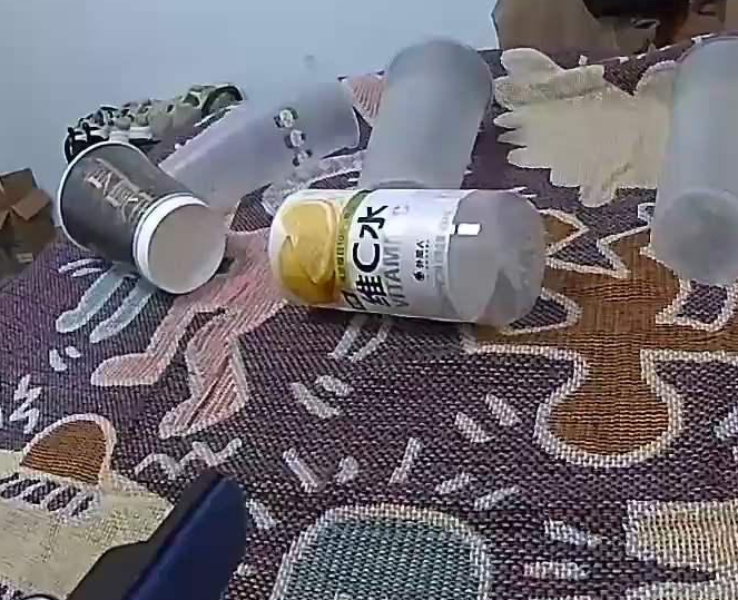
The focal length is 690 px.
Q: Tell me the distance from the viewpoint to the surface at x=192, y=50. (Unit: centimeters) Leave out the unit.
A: 202.8
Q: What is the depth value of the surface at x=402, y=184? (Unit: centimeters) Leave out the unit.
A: 37.0
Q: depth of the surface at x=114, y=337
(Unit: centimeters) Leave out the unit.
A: 42.3
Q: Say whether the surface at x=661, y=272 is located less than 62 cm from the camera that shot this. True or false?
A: true
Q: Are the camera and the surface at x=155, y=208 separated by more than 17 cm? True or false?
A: true
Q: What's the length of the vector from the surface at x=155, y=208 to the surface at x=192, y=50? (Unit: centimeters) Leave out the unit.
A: 182.3
